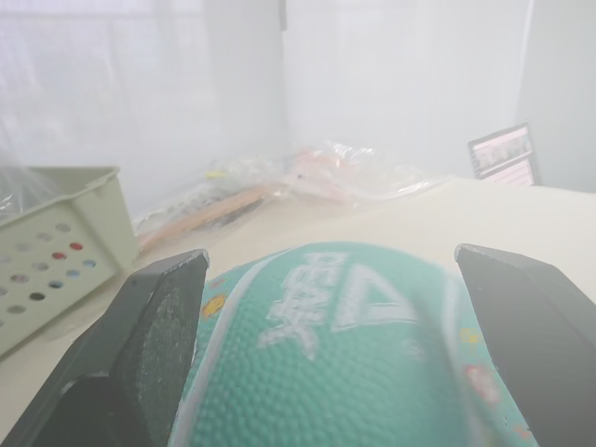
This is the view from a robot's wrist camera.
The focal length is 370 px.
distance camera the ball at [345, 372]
3.3 inches
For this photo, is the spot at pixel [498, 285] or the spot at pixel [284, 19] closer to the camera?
The spot at pixel [498, 285]
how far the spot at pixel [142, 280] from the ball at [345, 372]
1.9 inches
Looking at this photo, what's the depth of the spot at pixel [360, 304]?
3.8 inches
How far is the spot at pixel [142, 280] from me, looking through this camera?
2.8 inches
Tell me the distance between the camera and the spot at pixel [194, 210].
22.7 inches
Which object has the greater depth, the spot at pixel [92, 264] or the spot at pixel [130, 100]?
The spot at pixel [130, 100]
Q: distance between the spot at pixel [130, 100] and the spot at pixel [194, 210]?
11.7 inches
